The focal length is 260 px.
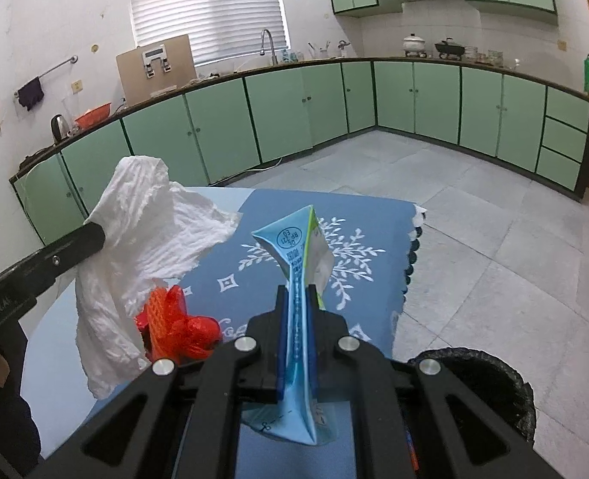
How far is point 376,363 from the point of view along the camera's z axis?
7.0 centimetres

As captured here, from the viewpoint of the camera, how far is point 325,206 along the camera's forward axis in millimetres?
468

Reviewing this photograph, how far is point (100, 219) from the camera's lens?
128mm

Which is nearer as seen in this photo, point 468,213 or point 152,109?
point 468,213

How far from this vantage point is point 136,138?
132.1 centimetres

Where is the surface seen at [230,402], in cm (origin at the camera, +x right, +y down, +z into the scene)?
(-1.6, 4.1, 5.5)

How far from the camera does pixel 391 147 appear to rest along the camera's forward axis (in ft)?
6.611

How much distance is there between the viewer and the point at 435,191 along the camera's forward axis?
54.22 inches

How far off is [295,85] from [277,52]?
648 millimetres

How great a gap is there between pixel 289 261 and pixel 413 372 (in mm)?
75

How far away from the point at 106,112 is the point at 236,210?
4.581 feet

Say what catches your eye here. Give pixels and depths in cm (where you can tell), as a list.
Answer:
- blue cloth (364, 223): 41.1 cm
- flattened light-blue carton (295, 249): 12.7 cm
- black-lined trash bin (492, 378): 34.1 cm
- orange-red mesh net (175, 326)

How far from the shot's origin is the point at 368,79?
6.847 ft

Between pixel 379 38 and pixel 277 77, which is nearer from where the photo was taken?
pixel 277 77

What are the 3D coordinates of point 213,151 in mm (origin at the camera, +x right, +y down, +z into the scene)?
(-553, -600, 1661)

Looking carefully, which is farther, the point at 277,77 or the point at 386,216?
the point at 277,77

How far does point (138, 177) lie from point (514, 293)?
3.760 ft

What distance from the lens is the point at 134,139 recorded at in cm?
131.4
